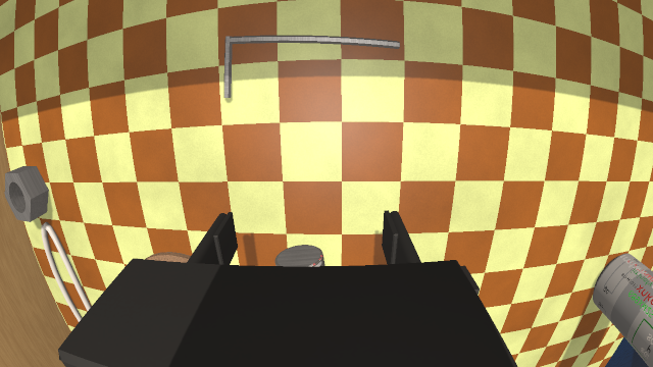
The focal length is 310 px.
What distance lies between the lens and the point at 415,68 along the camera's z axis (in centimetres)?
14.2

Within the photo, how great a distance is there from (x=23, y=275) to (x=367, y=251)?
1.886 ft

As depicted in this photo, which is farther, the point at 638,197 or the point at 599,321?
the point at 599,321

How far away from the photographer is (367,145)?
15.6cm

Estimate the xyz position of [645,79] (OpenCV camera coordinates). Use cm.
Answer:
(22.7, -7.4, 13.0)

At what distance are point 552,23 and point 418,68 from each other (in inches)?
3.55

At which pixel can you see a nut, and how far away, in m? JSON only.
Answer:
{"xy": [31, 191], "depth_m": 0.155}

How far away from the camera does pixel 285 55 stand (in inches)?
5.63

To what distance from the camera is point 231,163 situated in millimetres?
161

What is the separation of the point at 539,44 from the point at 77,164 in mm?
296

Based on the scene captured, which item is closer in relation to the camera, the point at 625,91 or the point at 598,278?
the point at 625,91

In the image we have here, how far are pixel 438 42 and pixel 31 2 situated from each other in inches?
11.04

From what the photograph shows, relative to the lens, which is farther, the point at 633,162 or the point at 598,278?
the point at 598,278

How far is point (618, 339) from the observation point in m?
0.208

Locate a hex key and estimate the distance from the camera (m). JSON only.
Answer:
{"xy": [294, 40], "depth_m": 0.137}

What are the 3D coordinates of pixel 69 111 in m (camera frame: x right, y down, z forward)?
(-0.169, -0.047, 0.154)

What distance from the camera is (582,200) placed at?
0.160 meters

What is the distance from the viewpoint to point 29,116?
0.508 ft

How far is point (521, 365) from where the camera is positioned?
21.1 centimetres
